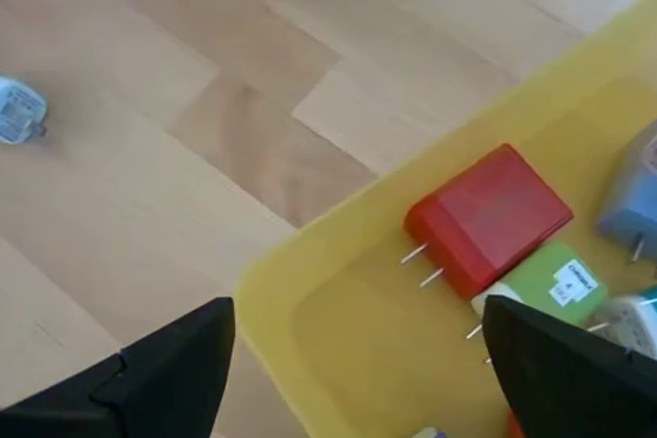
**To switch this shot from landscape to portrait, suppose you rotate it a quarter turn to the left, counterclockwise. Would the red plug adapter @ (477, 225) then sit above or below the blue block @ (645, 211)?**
below

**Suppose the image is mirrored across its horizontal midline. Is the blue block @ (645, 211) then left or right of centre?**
right

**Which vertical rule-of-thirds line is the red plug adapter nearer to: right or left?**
right

